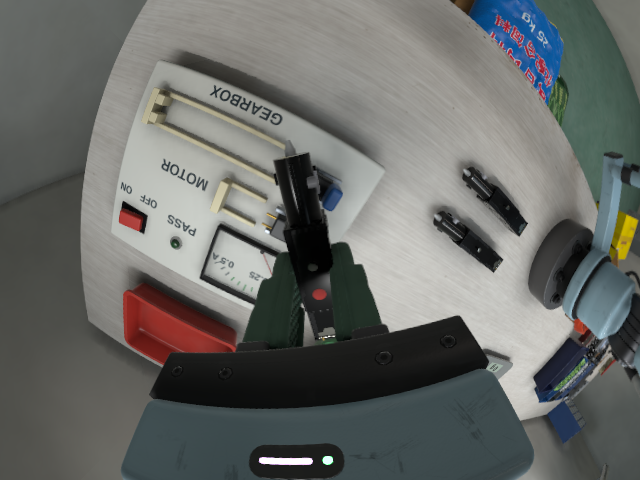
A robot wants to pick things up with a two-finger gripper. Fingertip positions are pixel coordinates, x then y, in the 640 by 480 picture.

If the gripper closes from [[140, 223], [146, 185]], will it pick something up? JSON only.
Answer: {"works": false, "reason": "finger_hits_object"}

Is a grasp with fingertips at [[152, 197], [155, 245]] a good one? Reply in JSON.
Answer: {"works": false, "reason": "misses"}

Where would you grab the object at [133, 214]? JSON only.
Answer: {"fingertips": [[130, 232], [134, 201]]}

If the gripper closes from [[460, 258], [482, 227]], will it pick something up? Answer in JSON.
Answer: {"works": true}

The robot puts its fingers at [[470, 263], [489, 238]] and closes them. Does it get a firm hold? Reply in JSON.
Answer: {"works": true}

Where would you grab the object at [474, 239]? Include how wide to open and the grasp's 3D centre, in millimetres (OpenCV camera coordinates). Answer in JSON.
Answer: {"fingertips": [[456, 254], [477, 225]], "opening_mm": 45, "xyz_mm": [180, 0, 262]}

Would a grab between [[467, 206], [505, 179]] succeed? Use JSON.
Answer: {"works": true}

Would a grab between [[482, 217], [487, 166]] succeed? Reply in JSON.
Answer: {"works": true}

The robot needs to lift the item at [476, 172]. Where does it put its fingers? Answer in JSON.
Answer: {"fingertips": [[484, 216], [503, 186]]}

